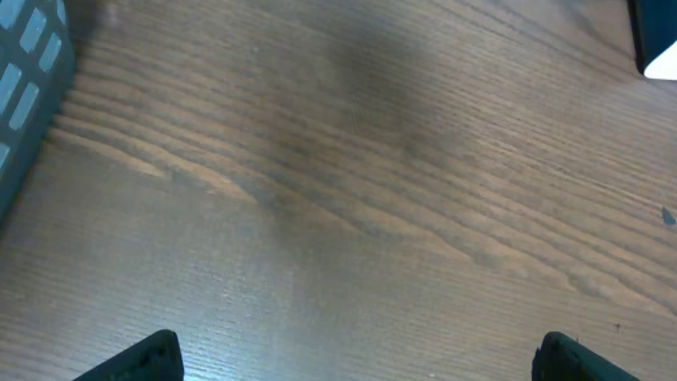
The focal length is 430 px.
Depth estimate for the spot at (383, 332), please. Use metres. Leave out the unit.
0.294
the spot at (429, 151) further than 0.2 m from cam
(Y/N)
Y
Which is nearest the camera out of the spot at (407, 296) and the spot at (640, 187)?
spot at (407, 296)
